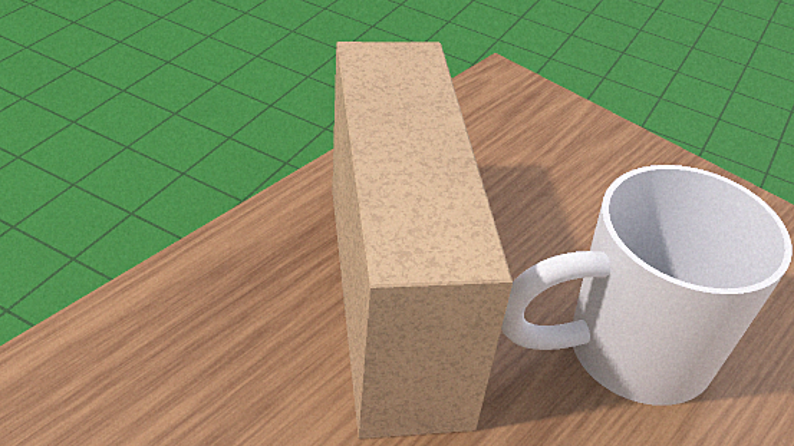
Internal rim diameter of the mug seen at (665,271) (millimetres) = 67 mm
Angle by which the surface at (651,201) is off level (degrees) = 87 deg
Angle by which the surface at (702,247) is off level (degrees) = 87 deg
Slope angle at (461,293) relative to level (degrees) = 90 deg
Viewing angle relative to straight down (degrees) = 48 deg
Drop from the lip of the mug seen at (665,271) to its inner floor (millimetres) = 65 mm
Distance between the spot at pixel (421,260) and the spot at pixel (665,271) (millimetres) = 153 mm
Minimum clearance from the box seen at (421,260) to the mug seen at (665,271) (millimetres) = 9 mm
